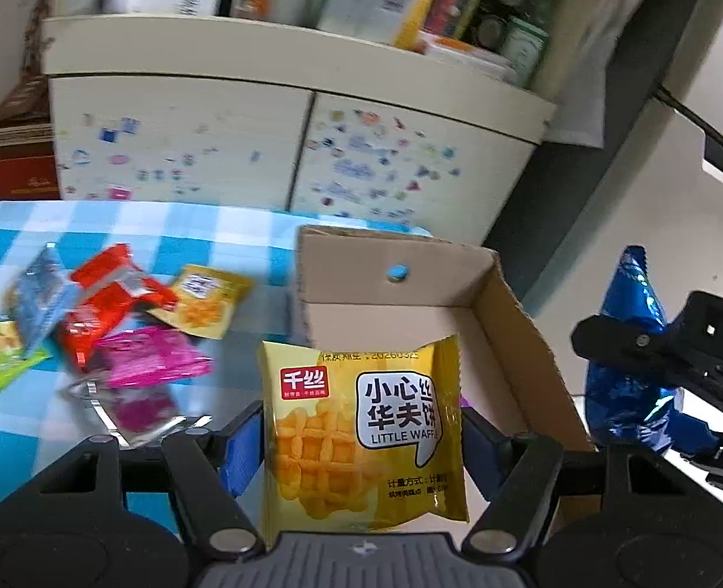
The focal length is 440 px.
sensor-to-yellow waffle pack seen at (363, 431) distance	13.2 cm
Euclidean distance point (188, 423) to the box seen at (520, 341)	27.2 cm
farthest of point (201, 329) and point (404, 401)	Point (201, 329)
